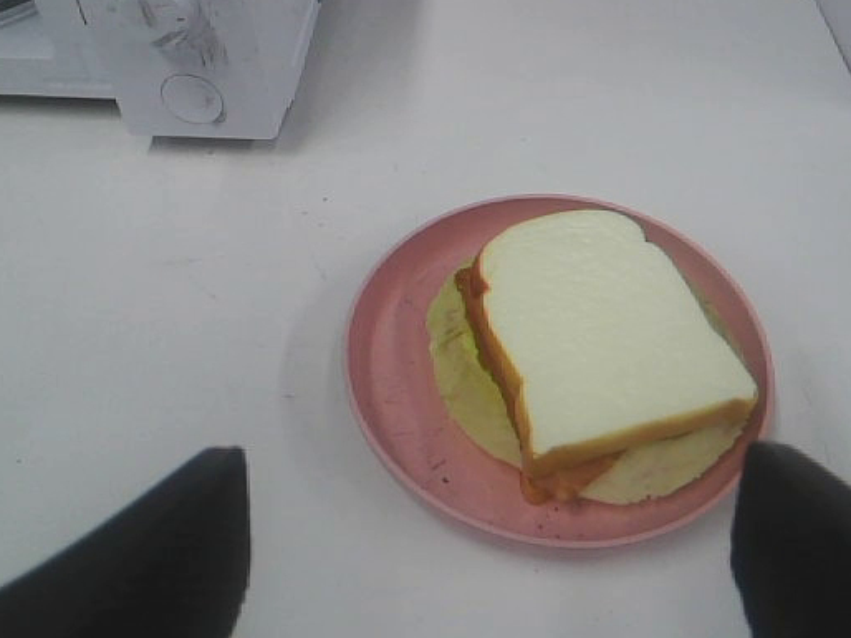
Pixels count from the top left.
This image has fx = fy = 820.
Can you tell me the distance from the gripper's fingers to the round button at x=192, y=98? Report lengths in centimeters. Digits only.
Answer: 43.5
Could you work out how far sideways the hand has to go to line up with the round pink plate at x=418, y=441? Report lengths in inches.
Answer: left 1.2
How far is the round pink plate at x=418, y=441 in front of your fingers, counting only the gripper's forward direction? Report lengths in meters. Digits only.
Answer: 0.241
